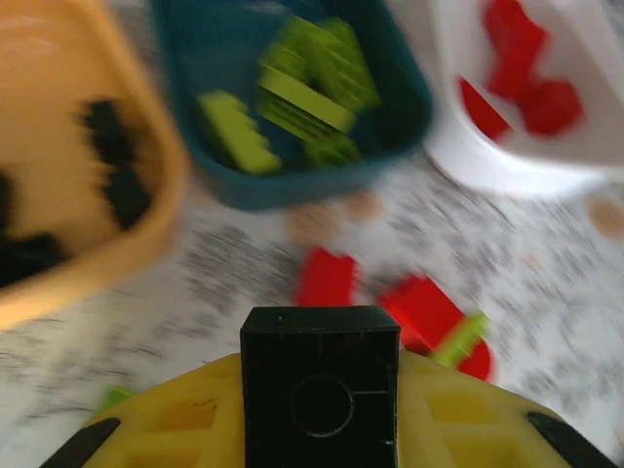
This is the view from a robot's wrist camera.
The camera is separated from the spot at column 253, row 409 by 67 mm.
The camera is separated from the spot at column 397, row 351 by 75 mm.
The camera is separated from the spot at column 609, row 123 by 305 mm.
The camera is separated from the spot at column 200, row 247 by 247 mm.
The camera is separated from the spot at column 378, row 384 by 72 mm.
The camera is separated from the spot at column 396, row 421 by 63 mm.
